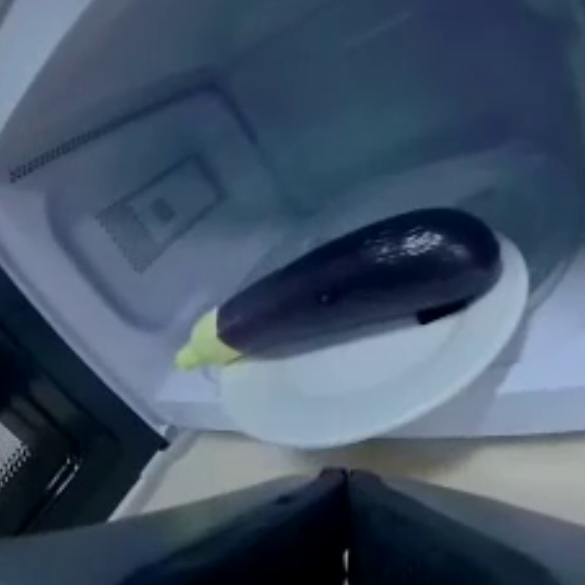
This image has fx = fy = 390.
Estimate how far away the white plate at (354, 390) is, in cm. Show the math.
Real size ≈ 12.3 cm
Edges: (243, 429), (528, 295)
Size in the image = √((528 - 243)² + (429 - 295)²) = 315 px
Depth = focal length · real size / size in the image = 390 · 12.3 / 315 = 15.2 cm
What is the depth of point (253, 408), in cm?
15.9
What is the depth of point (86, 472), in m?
0.212
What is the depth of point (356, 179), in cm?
39.1
